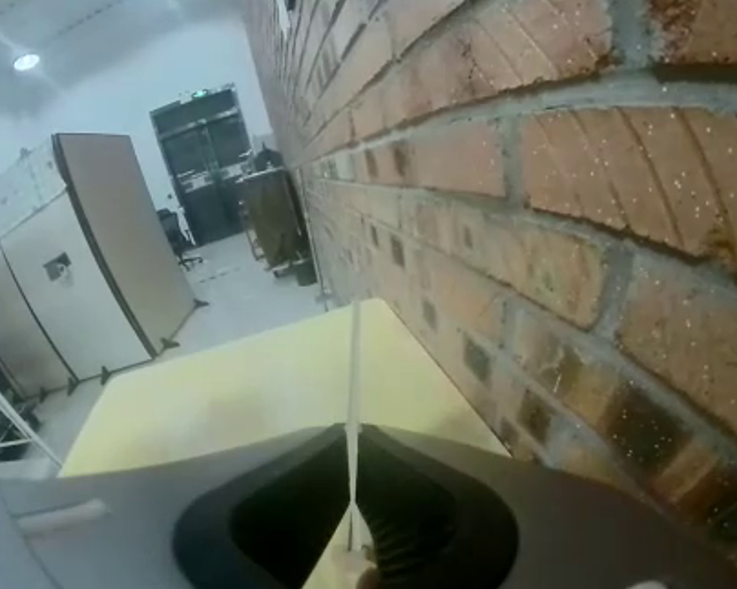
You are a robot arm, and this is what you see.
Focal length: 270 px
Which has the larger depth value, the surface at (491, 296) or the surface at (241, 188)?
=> The surface at (241, 188).
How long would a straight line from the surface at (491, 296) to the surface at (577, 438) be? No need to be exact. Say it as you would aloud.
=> Twelve centimetres.
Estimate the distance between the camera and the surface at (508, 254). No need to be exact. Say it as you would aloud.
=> Seventeen centimetres.
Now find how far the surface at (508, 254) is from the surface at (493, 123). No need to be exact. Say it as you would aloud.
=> Eight centimetres.
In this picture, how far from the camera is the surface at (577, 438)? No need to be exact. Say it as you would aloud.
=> Fifteen centimetres.
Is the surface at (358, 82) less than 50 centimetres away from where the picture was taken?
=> Yep.
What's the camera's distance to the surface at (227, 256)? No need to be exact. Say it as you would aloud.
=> Four hundred eleven centimetres.
